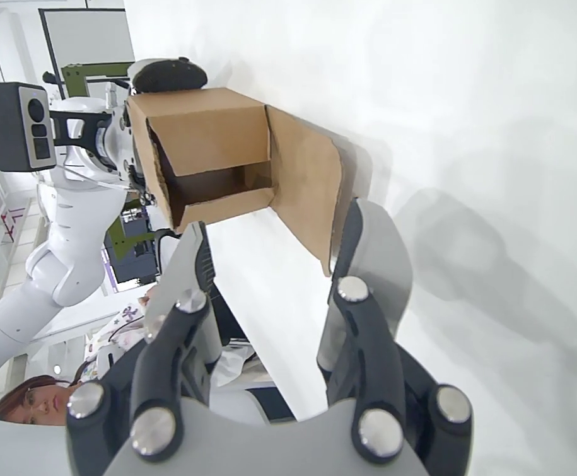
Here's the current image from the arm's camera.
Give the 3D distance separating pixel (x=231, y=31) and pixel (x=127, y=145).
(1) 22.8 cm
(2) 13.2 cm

2

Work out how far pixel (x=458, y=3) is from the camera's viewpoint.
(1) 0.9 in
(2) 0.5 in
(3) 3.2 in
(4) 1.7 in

3

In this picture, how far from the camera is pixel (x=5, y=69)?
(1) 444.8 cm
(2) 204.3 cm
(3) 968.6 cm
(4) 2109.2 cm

1

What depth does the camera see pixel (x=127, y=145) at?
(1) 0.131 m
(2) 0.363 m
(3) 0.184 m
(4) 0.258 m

4

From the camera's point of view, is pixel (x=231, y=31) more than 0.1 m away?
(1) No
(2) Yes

2

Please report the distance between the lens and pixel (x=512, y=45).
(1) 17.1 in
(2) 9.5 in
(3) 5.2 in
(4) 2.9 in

4

